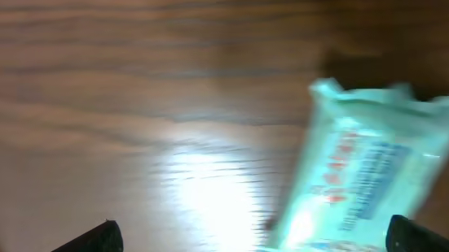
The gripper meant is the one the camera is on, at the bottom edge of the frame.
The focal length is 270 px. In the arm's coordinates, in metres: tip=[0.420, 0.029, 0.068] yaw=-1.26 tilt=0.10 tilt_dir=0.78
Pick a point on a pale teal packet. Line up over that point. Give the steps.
Pale teal packet: pixel (383, 137)
Spot straight below the gripper: (255, 159)
Offset right in the picture ≈ 0.067 m
Offset up in the picture ≈ 0.024 m
Picture right, in the arm's axes = (cos(yaw), sin(yaw)) = (cos(-1.26), sin(-1.26)) = (0.306, -0.952)
Picture up, in the arm's axes = (-sin(yaw), cos(yaw)) = (0.952, 0.306)
Move = offset right × picture right + offset up × picture up = 0.067 × (0.306, -0.952) + 0.024 × (0.952, 0.306) = (0.043, -0.056) m
Target = tip + move = (0.420, 0.029) + (0.043, -0.056) = (0.463, -0.027) m
Distance to move = √(0.043² + (-0.056)²) = 0.071 m
Lined up to begin with (within 0.02 m)? 0.071 ≥ 0.02, so no
